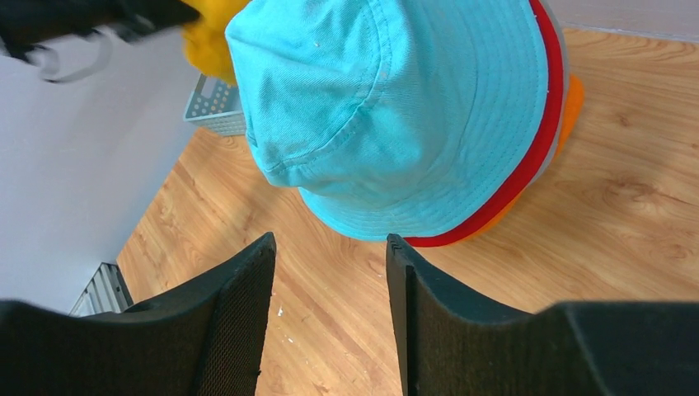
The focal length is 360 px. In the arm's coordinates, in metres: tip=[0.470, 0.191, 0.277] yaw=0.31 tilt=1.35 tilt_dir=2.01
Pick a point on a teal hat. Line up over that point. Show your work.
Teal hat: pixel (394, 87)
Where the gripper would land: (476, 313)
Offset right in the image ~ 0.029 m, ignoring height (the point only appears left of the landing spot because of the viewpoint)
Offset up in the image ~ 0.080 m
Image right, in the arm's axes = (cos(yaw), sin(yaw)) = (cos(0.31), sin(0.31)) = (0.952, 0.305)
Image up, in the arm's axes = (-sin(yaw), cos(yaw)) = (-0.305, 0.952)
Move = offset right * image right + offset up * image up = 0.029 * (0.952, 0.305) + 0.080 * (-0.305, 0.952) = (0.003, 0.085) m
Target = tip + move = (0.470, 0.191) + (0.003, 0.085) = (0.473, 0.276) m
Distance to move = sqrt(0.003**2 + 0.085**2) = 0.085 m
Lined up to begin with (within 0.02 m)? 0.085 >= 0.02, so no
